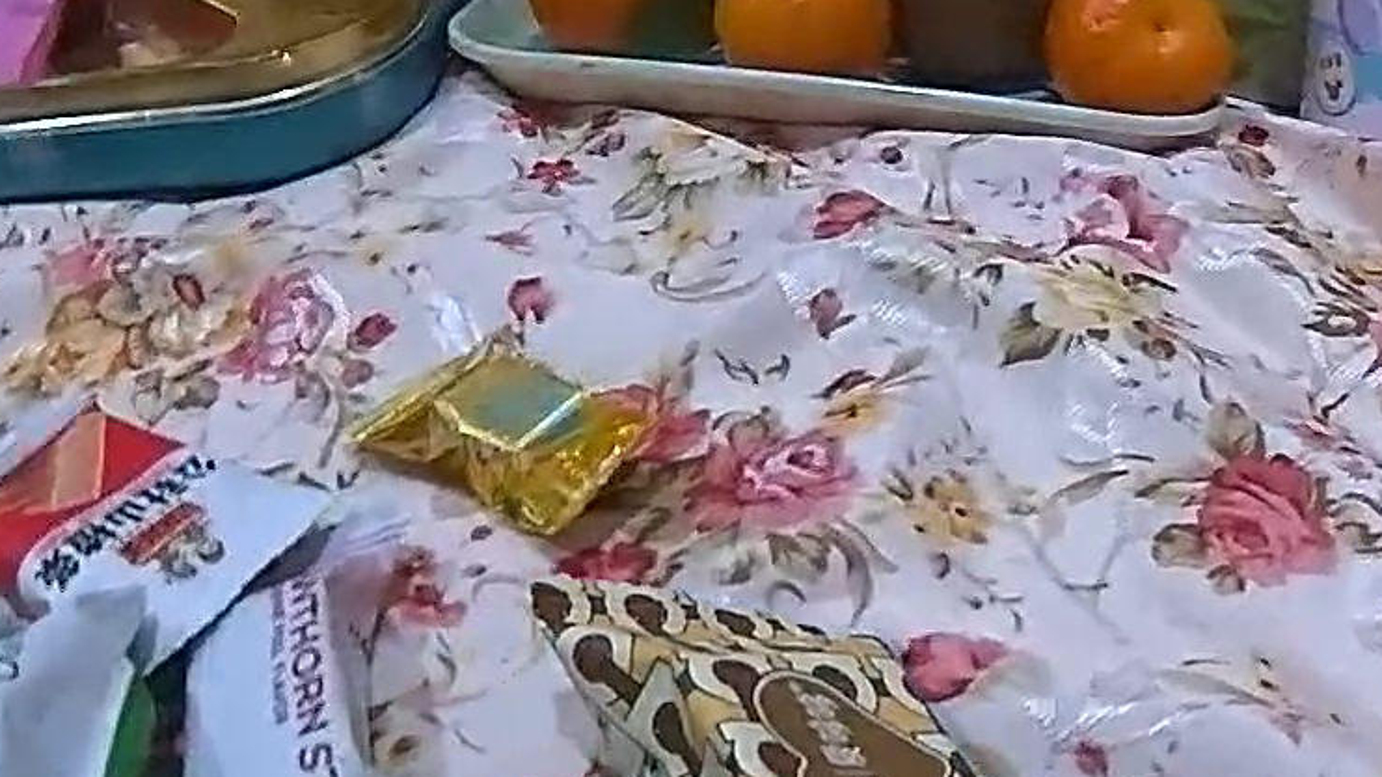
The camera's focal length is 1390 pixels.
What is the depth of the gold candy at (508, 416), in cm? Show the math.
True size ≈ 2.5 cm
Opposite edges: (469, 496), (537, 359)
Apparent size = √((537 − 469)² + (496 − 359)²) = 153 px
Distance = focal length × true size ÷ apparent size = 1390 × 2.5 ÷ 153 = 22.7 cm
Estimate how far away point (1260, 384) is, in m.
0.24
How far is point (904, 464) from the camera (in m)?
0.22
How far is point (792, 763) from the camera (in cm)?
13.8
